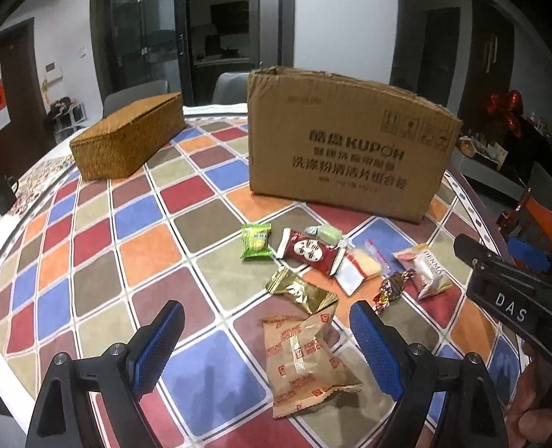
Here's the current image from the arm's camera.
The distance between the camera and pixel x=456, y=223 comes out to 27.8 centimeters.
Measured from the camera, pixel x=403, y=315 is 17.6 centimeters away.
Of pixel x=194, y=357 and pixel x=333, y=255, the one with the larger depth is pixel x=333, y=255.
Of pixel x=367, y=258 and pixel x=122, y=76, the one nearer the lens is pixel x=367, y=258.
